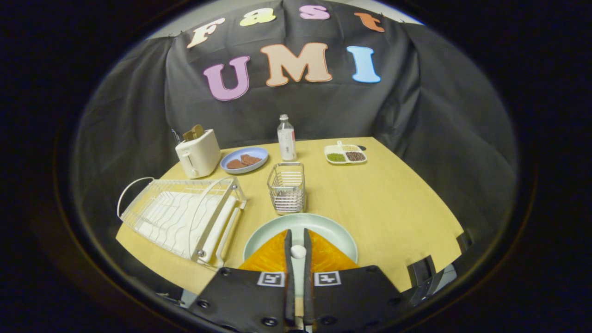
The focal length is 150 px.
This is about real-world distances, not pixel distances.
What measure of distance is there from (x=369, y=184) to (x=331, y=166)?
6.25 inches

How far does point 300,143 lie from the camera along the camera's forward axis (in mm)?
727

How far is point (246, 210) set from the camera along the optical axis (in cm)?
38.7

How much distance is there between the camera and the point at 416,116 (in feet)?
2.237

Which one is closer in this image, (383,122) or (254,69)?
(254,69)

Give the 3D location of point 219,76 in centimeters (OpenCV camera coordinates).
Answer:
(-44.0, -61.7, 59.5)

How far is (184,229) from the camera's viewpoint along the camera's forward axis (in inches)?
11.72

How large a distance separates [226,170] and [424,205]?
2.250ft

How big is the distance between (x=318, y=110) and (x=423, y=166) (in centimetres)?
77.3

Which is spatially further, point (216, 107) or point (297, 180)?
point (216, 107)

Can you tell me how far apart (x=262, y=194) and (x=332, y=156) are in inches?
12.15

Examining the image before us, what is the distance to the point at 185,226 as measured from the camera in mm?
307

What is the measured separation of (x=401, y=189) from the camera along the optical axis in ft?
1.261

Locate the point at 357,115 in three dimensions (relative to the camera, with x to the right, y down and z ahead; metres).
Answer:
(0.333, -0.364, 0.750)

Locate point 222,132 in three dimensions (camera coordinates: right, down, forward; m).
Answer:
(-0.459, -0.280, 0.804)

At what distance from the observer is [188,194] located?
433 millimetres

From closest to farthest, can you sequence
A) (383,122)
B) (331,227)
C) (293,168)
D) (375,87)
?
(331,227) < (293,168) < (375,87) < (383,122)

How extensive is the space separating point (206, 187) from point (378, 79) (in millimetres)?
1036

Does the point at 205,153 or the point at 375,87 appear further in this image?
the point at 375,87

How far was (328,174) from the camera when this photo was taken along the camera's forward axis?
1.624 ft

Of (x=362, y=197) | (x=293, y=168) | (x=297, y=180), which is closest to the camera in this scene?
(x=362, y=197)

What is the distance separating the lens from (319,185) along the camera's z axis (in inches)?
17.90

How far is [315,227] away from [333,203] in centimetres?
11.2
